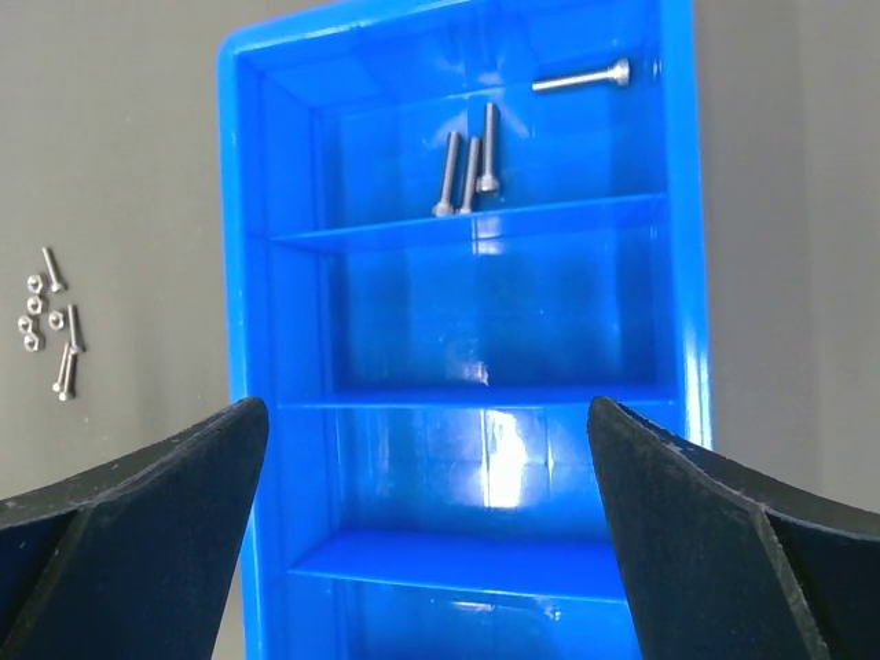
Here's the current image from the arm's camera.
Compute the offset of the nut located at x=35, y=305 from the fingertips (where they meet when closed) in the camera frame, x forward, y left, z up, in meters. (0.245, 0.296, 0.041)
